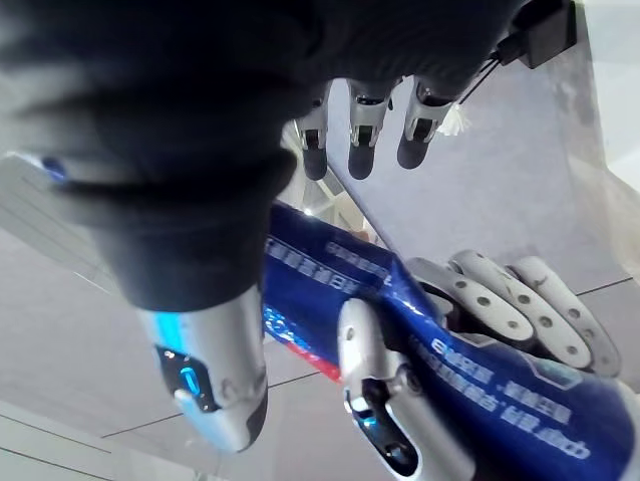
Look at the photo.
the spot at pixel <493, 184> depth from viewpoint: 50.9 cm.
depth to the spot at pixel <369, 422>: 9.0 cm.
the spot at pixel <384, 91> range from camera: 14.2 cm.
the spot at pixel <40, 381> or the spot at pixel <178, 362> nearer camera: The spot at pixel <178, 362>.
the spot at pixel <190, 350> distance to camera: 6.3 cm.
the spot at pixel <568, 443> depth: 7.7 cm.
the spot at pixel <384, 91> ↔ the spot at pixel <190, 350> distance: 13.4 cm.
